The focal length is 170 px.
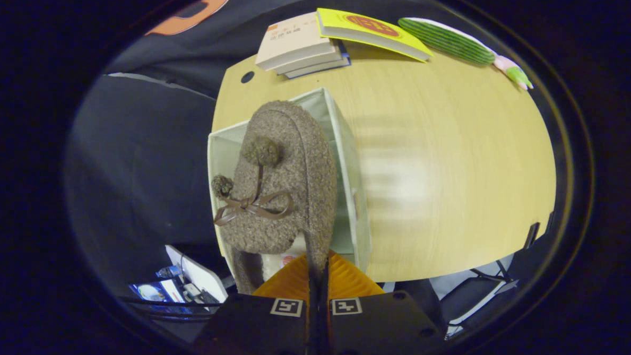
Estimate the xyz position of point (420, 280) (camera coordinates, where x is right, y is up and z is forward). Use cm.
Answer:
(35.5, -39.2, 40.2)

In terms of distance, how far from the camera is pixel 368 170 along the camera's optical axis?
321mm

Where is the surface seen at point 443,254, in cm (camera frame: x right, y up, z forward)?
(26.1, -17.5, 24.9)

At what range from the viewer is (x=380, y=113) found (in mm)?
312

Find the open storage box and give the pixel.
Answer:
(351, 164)

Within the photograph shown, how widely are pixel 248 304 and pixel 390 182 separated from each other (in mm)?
307

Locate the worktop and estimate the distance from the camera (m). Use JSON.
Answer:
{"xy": [449, 164], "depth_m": 0.257}

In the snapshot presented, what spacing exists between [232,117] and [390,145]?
448mm

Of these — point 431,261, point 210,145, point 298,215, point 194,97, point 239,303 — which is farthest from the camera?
point 194,97

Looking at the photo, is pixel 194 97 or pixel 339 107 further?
pixel 194 97

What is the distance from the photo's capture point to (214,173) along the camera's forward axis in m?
0.225

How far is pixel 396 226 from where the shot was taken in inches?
11.61

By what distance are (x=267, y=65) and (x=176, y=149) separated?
67.9cm

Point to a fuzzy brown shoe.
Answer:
(282, 180)

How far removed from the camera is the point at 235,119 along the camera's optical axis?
1.499 ft

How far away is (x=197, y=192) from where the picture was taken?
2.590 feet

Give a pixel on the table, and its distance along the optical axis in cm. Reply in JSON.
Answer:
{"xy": [449, 202], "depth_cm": 25.5}

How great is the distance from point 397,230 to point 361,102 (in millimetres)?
304

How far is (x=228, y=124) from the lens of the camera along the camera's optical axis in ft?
1.529

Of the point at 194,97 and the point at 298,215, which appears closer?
the point at 298,215

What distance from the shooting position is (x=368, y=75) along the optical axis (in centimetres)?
32.1
